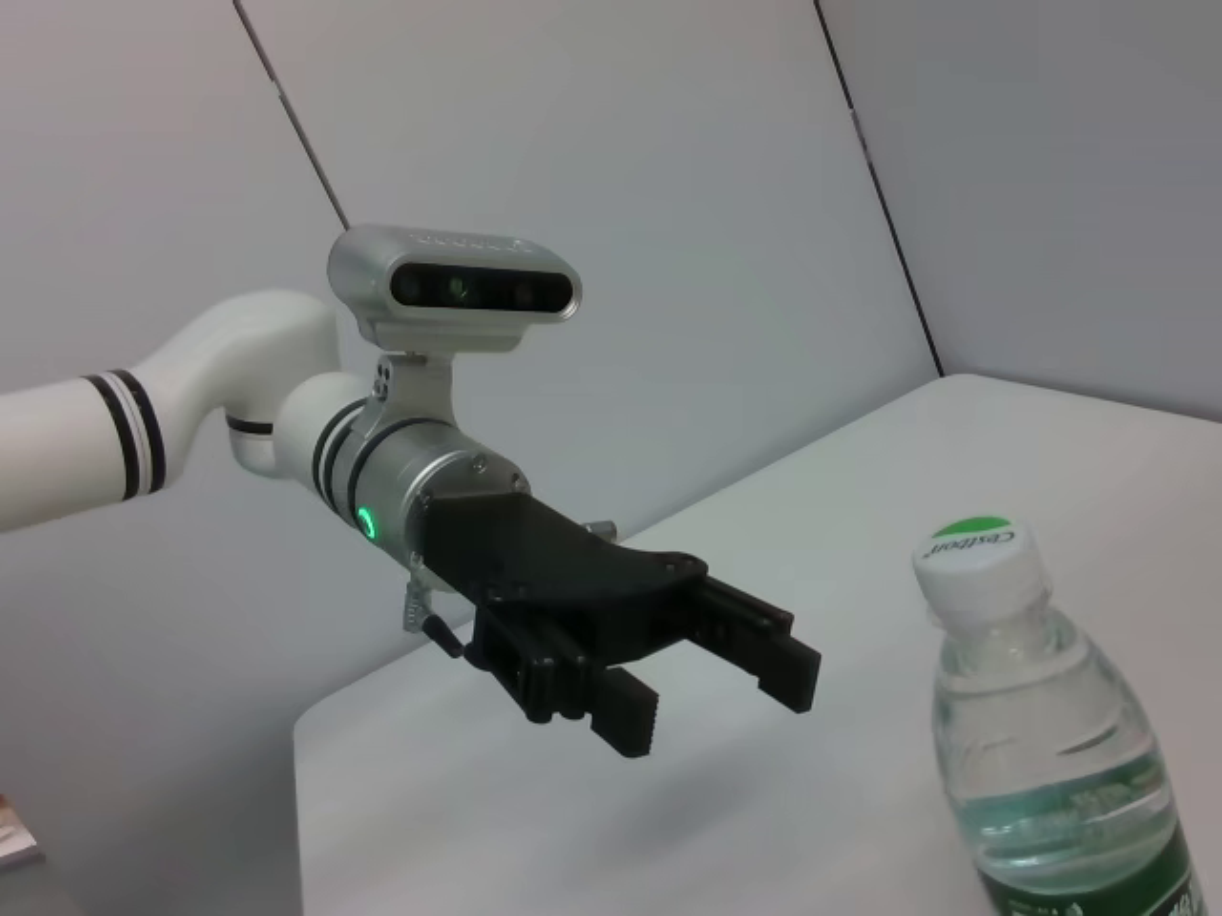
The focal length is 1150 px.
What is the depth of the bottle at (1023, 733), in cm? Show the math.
Physical span ~ 5.6 cm
Endpoints: (938, 758), (1136, 701)
Apparent span = sqrt((1136 - 938)**2 + (758 - 701)**2) = 206 px
Distance = focal length * physical span / apparent span = 1150 * 5.6 / 206 = 31.3 cm
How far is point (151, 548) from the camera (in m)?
0.80
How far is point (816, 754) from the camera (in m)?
0.56
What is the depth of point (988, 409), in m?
0.86
